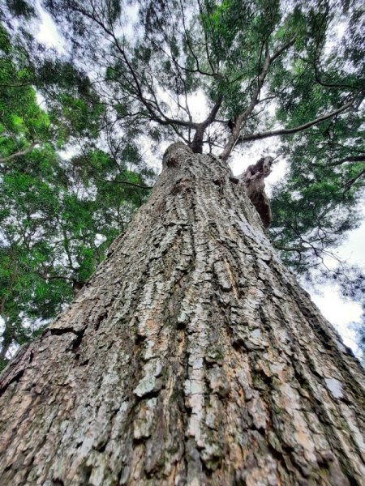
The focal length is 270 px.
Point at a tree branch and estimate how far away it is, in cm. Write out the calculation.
Location: (296, 128)
Opposite edges: (240, 141), (353, 103)
Size in the image = √((353 − 240)² + (141 − 103)²) = 119 px
Physical size ≈ 220.0 cm
Distance from the camera = focal length × physical size / size in the image = 270 × 220.0 / 119 = 499.2 cm
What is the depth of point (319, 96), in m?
5.873
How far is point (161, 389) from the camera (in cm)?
136.0
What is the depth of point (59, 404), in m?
1.415
